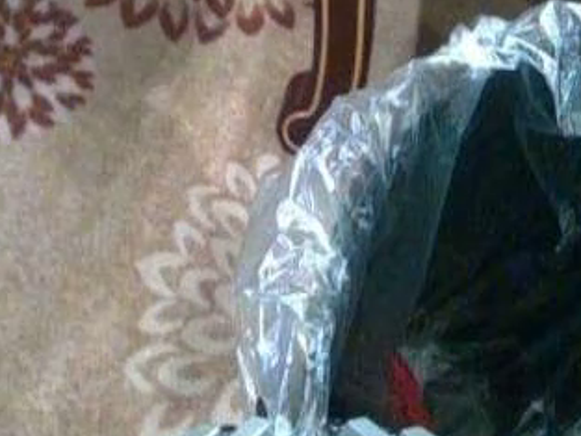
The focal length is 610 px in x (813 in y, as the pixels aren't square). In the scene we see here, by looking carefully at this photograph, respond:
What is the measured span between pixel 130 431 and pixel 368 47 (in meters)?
0.398

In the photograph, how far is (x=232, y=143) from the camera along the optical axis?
781 mm

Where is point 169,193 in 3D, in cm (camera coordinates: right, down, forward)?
(-14.7, -2.3, 72.5)

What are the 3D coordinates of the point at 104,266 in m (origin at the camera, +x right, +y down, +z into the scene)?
(-0.207, 0.039, 0.662)

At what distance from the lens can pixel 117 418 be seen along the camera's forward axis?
587 millimetres

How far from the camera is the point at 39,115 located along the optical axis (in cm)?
74.0

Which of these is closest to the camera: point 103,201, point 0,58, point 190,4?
point 103,201

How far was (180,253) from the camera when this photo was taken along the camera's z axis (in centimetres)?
68.9

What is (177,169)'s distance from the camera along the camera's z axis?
0.742 meters

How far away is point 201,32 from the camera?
0.864 meters

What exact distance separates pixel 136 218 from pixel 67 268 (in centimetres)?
9.0

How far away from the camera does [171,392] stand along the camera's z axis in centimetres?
61.0

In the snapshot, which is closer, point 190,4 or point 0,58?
point 0,58

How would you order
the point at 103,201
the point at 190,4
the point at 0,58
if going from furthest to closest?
1. the point at 190,4
2. the point at 0,58
3. the point at 103,201

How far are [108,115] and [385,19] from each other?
0.451 meters

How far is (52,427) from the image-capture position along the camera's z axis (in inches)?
22.47

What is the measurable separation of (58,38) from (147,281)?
31.8cm

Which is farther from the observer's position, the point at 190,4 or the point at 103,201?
the point at 190,4

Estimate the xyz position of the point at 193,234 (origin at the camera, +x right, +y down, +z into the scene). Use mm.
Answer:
(-114, 14, 705)

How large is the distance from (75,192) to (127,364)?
18.2cm

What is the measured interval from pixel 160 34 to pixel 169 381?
40.2 centimetres

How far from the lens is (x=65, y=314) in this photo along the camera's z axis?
24.68 inches
